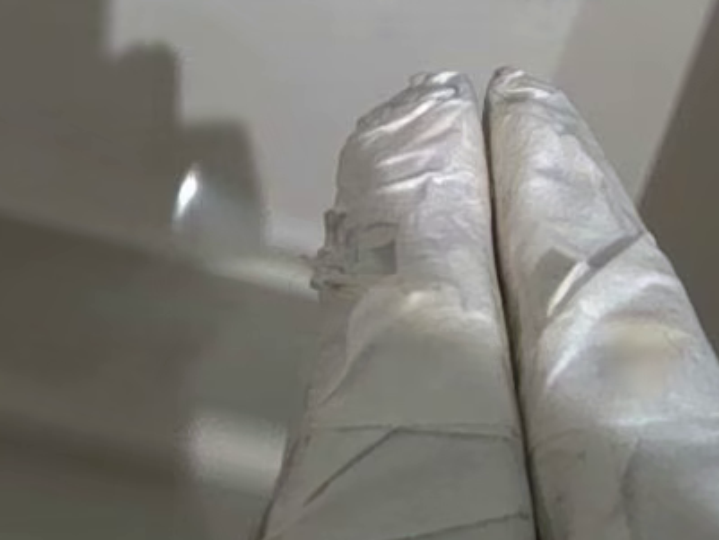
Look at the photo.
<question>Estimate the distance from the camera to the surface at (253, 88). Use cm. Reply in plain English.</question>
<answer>The surface at (253, 88) sits about 47.1 centimeters away.</answer>
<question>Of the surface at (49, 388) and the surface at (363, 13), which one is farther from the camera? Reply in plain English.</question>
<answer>Probably the surface at (363, 13).</answer>
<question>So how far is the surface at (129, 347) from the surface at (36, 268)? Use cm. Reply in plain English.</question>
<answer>I get 6.0 centimeters.</answer>
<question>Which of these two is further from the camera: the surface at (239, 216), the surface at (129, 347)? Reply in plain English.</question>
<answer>The surface at (239, 216) is further.</answer>
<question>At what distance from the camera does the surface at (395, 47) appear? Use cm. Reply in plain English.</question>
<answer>47.4 centimeters or so.</answer>
